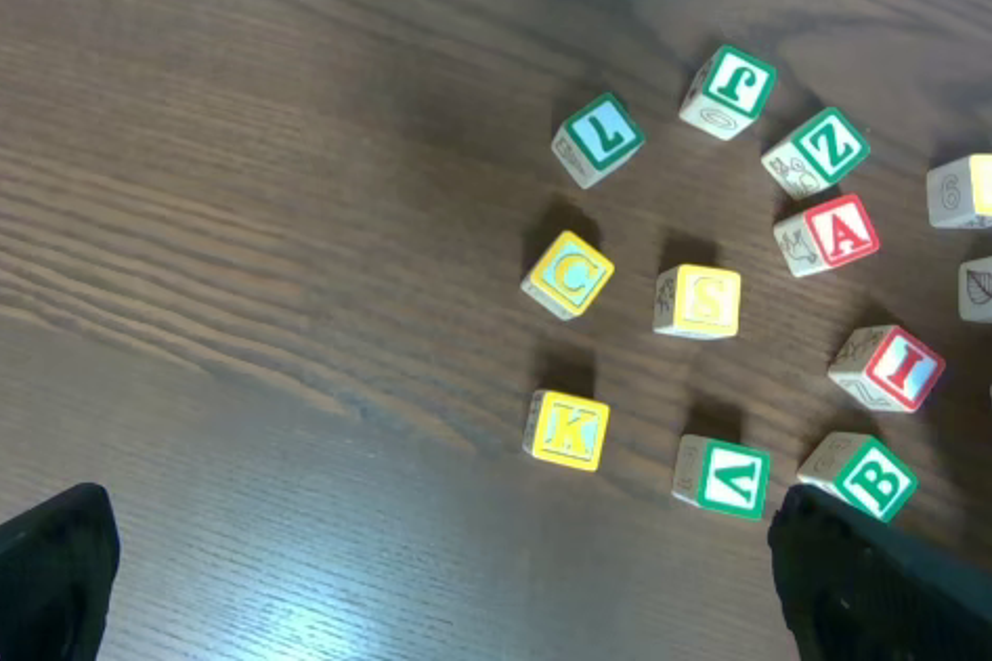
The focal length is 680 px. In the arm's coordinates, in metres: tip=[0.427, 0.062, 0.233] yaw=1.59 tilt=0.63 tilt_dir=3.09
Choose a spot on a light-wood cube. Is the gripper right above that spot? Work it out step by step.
Light-wood cube: pixel (982, 187)
Spot straight below the gripper: (412, 437)
Gap right in the image ~ 0.273 m
Gap up in the image ~ 0.120 m
Image right, in the arm's axes = (cos(yaw), sin(yaw)) = (cos(1.59), sin(1.59)) = (-0.019, 1.000)
Image up, in the arm's axes = (-sin(yaw), cos(yaw)) = (-1.000, -0.019)
Move = gap right * image right + gap up * image up = 0.273 * (-0.019, 1.000) + 0.120 * (-1.000, -0.019) = (-0.125, 0.271) m
Goal = tip + move = (0.427, 0.062) + (-0.125, 0.271) = (0.302, 0.333) m
Distance to move = sqrt((-0.125)**2 + 0.271**2) = 0.298 m
Lined up (within 0.02 m)? 0.298 >= 0.02, so no
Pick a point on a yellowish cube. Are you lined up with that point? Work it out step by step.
Yellowish cube: pixel (567, 280)
Spot straight below the gripper: (412, 437)
Gap right in the image ~ 0.069 m
Gap up in the image ~ 0.073 m
Image right, in the arm's axes = (cos(yaw), sin(yaw)) = (cos(1.59), sin(1.59)) = (-0.019, 1.000)
Image up, in the arm's axes = (-sin(yaw), cos(yaw)) = (-1.000, -0.019)
Move = gap right * image right + gap up * image up = 0.069 * (-0.019, 1.000) + 0.073 * (-1.000, -0.019) = (-0.074, 0.068) m
Goal = tip + move = (0.427, 0.062) + (-0.074, 0.068) = (0.353, 0.130) m
Distance to move = sqrt((-0.074)**2 + 0.068**2) = 0.100 m
Lined up (within 0.02 m)? 0.100 >= 0.02, so no
